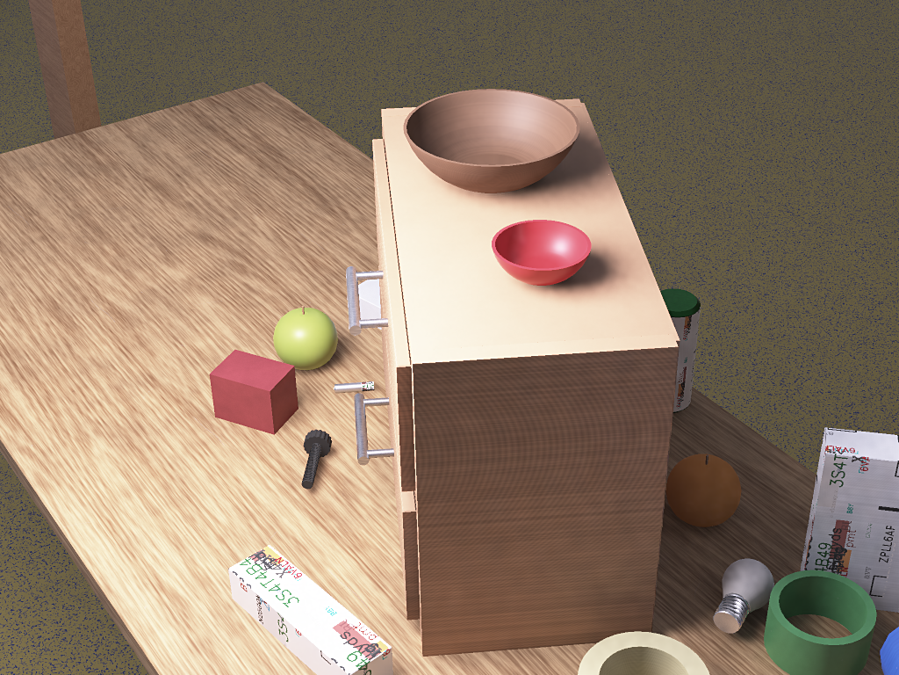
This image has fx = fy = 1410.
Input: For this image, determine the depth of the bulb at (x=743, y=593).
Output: 4.2 feet
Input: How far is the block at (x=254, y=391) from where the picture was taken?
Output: 4.9 feet
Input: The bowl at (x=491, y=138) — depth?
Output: 4.5 feet
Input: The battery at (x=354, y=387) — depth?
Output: 5.2 feet
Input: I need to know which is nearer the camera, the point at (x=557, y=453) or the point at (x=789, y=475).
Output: the point at (x=557, y=453)
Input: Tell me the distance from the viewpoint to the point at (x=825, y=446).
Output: 4.0 feet
